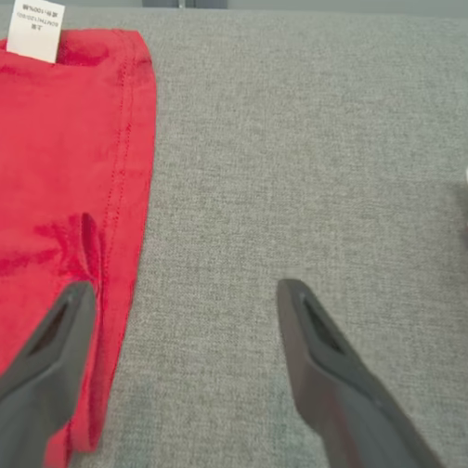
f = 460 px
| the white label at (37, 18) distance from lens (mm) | 245 |
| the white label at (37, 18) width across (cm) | 2.7 |
